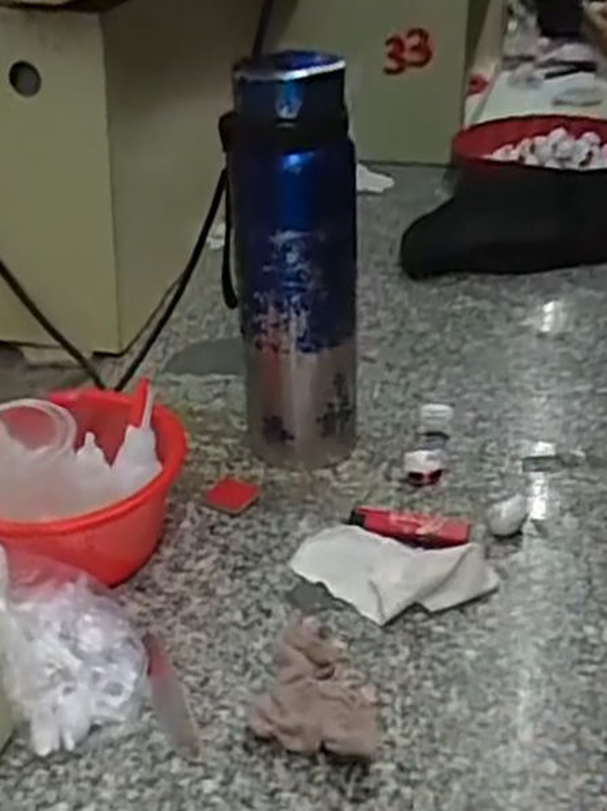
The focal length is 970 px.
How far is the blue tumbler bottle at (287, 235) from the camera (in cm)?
64.5
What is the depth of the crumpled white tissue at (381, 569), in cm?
57.9
